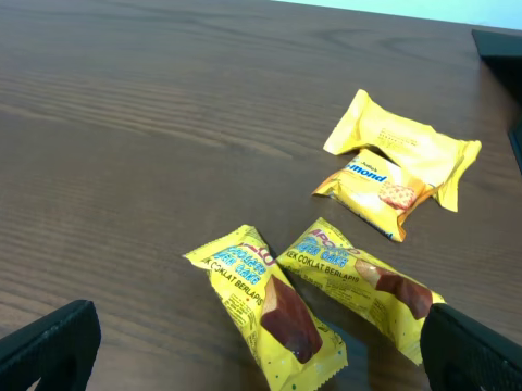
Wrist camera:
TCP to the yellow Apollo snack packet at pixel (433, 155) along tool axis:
19.4 centimetres.
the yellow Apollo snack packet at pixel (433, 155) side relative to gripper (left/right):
Right.
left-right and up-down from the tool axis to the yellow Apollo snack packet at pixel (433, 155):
13.9 centimetres to the right, 2.2 centimetres down.
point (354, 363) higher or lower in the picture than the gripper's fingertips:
Lower.
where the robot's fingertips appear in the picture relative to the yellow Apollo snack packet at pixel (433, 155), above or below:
Below.
